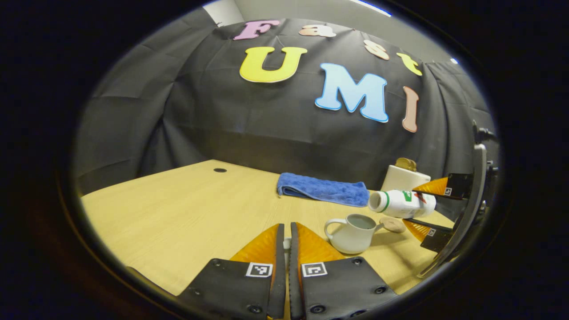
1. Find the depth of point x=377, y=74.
It's 537 millimetres away.
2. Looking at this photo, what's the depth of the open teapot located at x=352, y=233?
181 millimetres from the camera.
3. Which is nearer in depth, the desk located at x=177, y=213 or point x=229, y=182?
The desk located at x=177, y=213 is in front.
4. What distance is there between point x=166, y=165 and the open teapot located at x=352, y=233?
approx 951 millimetres
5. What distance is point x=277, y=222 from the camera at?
It's 283 millimetres away.
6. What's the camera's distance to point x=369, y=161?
Roughly 625 millimetres from the viewpoint.
